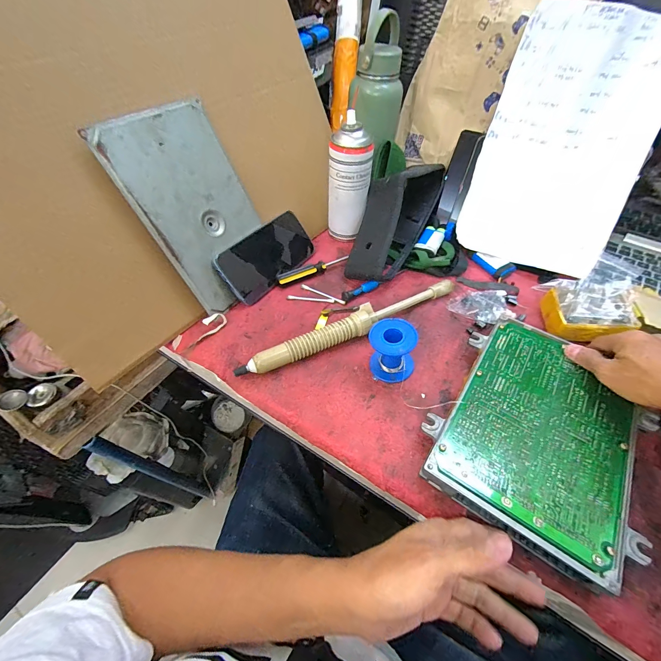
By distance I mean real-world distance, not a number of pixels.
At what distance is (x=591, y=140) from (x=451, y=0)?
11.27 inches

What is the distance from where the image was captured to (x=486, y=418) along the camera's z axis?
0.337 meters

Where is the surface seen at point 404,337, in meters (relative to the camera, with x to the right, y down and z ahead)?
(0.083, 0.007, 0.363)

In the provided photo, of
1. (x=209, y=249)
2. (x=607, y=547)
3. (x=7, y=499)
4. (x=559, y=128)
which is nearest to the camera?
(x=607, y=547)

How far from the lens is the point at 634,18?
406 mm

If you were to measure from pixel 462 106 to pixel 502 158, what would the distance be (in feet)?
0.360

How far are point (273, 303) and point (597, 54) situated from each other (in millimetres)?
538

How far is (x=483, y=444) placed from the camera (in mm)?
319

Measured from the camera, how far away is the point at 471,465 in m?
0.306

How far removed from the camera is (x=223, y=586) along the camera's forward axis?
270 mm

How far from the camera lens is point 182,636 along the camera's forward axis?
26.3 centimetres

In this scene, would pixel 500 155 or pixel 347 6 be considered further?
pixel 347 6

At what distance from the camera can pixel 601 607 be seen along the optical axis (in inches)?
10.45

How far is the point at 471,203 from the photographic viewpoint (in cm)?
51.3

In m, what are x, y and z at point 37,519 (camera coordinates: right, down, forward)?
(-0.747, 0.481, 0.821)

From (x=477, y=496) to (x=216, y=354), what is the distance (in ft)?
1.031

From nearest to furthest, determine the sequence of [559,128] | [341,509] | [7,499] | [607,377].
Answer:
1. [607,377]
2. [559,128]
3. [341,509]
4. [7,499]

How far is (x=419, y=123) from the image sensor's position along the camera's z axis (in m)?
0.563

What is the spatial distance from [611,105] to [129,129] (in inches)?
24.48

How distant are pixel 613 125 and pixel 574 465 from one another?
0.473 metres

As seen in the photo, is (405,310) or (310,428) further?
(405,310)

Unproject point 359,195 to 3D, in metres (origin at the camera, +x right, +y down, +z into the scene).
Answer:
(0.046, -0.215, 0.512)

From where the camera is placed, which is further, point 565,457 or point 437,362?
point 437,362
